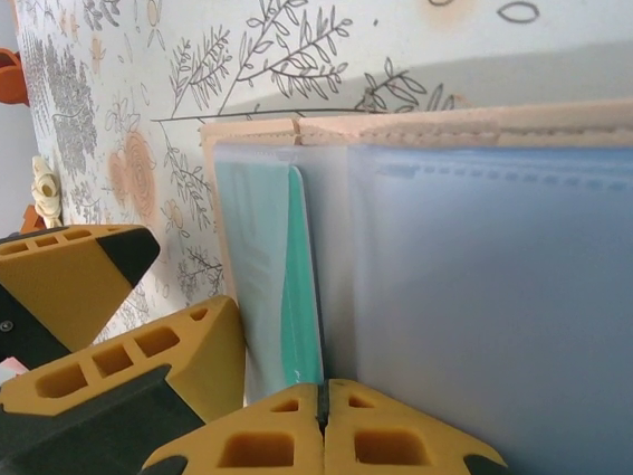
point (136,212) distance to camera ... 23.1cm.
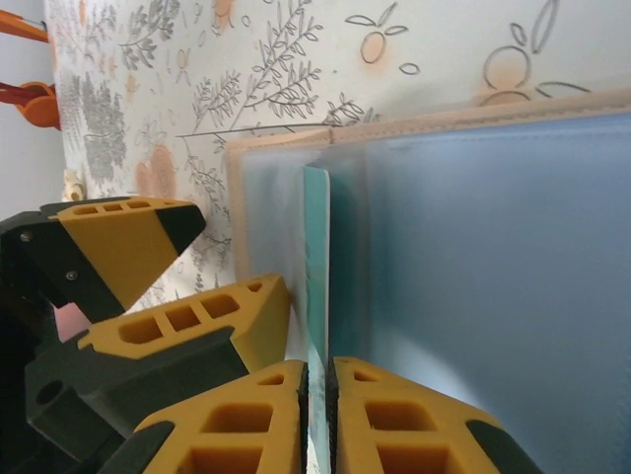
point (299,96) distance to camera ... 13.4cm.
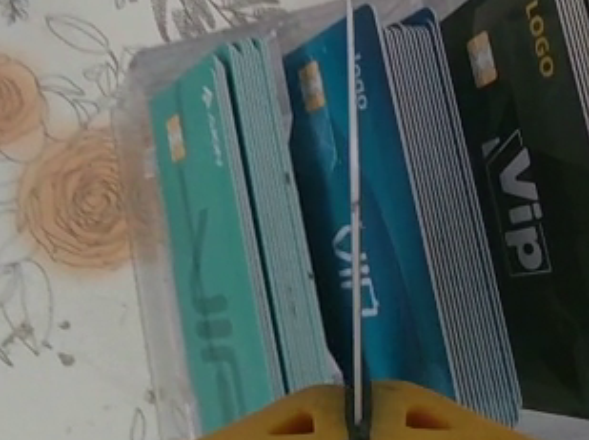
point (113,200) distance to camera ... 21.9cm.
